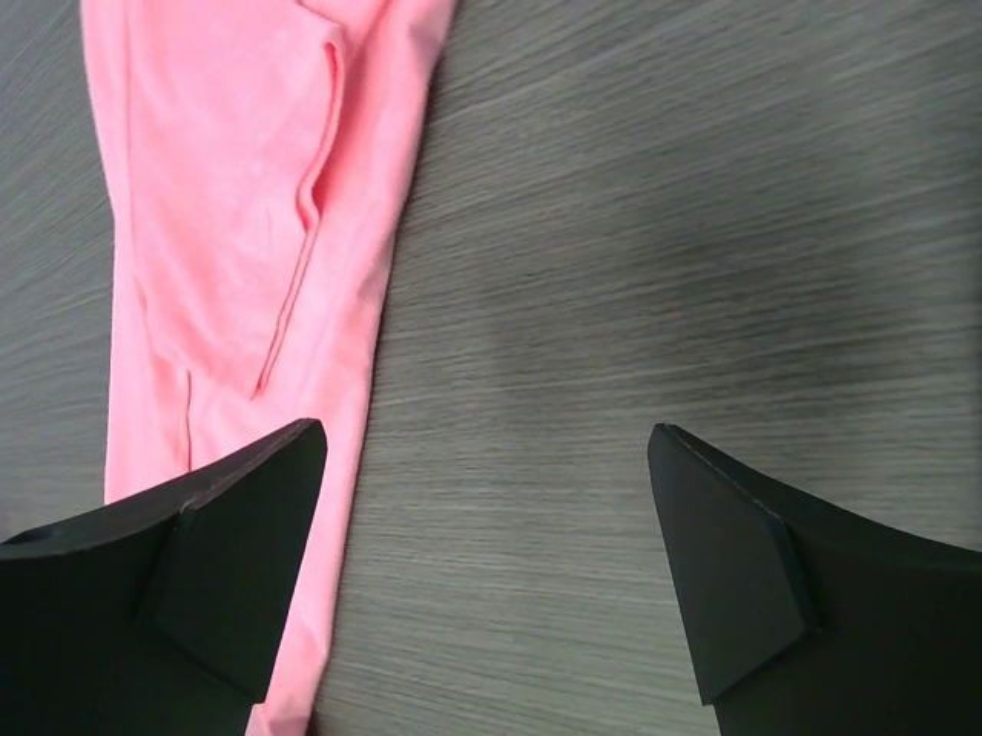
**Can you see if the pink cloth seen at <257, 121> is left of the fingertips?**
yep

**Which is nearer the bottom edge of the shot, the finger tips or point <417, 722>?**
point <417, 722>

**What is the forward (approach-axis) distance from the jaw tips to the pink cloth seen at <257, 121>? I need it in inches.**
6.8 in

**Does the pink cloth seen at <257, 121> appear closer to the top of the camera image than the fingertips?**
yep

